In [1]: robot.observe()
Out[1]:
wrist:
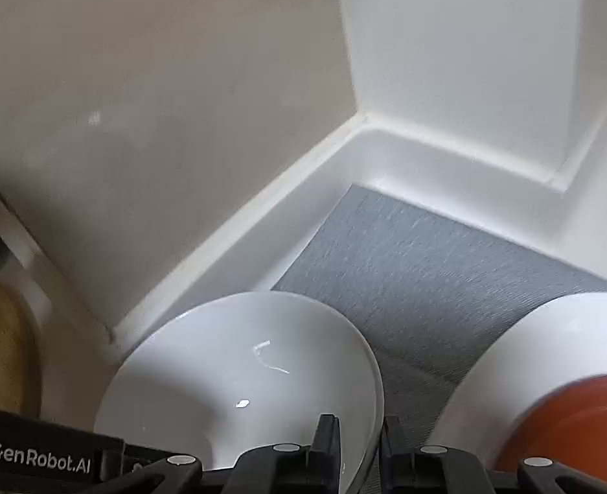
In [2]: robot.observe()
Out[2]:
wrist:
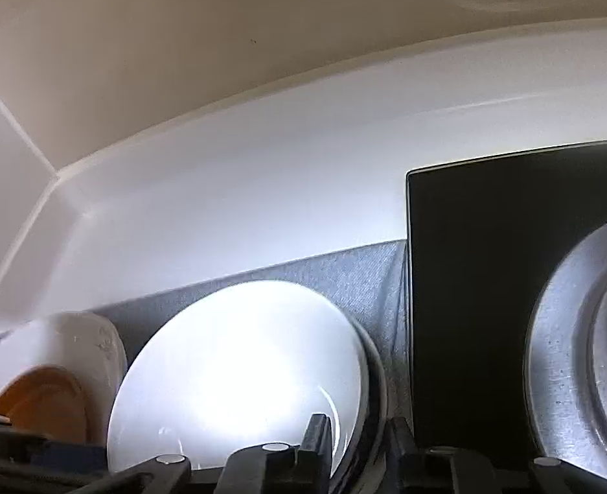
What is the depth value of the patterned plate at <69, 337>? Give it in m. 0.306 metres
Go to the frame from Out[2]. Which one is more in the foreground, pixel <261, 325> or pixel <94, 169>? Pixel <261, 325>
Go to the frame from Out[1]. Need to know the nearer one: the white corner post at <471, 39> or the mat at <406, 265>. The white corner post
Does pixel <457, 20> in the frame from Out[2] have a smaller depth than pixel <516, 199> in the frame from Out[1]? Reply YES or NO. NO
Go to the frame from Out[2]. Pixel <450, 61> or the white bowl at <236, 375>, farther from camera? Pixel <450, 61>
